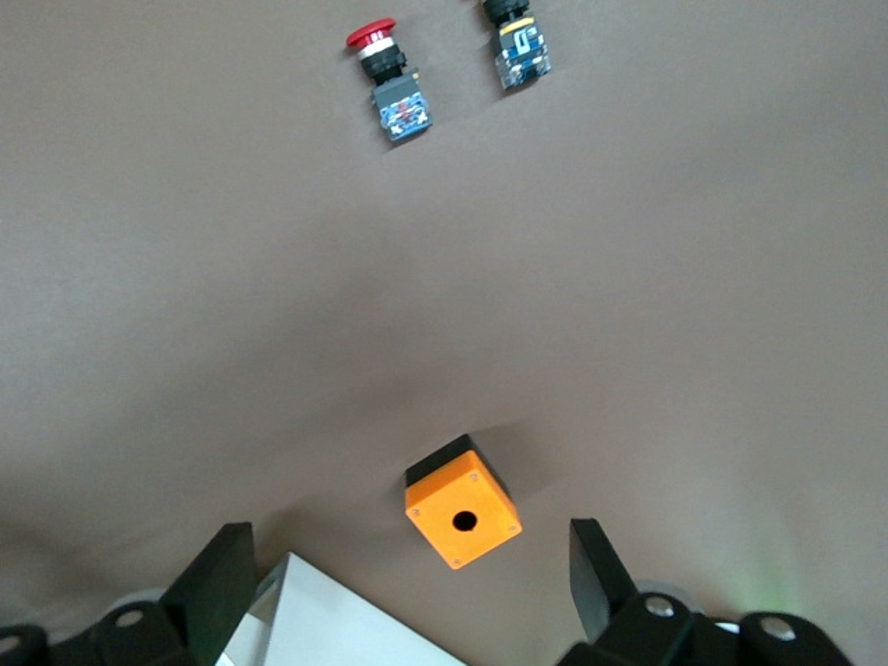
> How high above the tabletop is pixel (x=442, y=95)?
0.0 inches
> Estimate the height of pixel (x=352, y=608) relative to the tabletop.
1.1 inches
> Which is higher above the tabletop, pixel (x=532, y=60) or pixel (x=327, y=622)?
pixel (x=327, y=622)
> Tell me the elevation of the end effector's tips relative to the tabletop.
12.1 inches
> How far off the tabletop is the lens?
17.5 inches
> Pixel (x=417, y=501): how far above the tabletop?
2.2 inches
